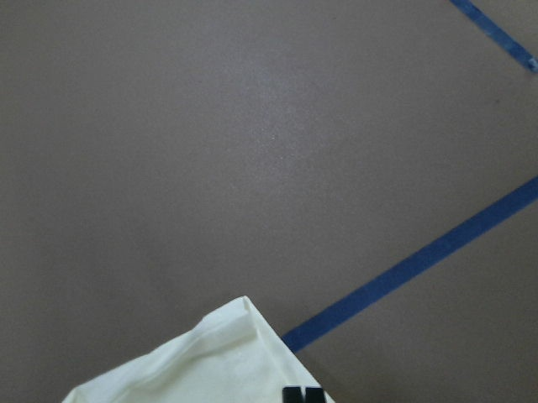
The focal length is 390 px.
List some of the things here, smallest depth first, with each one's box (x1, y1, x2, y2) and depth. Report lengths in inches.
- white cloth: [63, 296, 319, 403]; 7.4 in
- blue tape: [282, 176, 538, 352]; 7.7 in
- blue tape: [451, 0, 538, 72]; 9.4 in

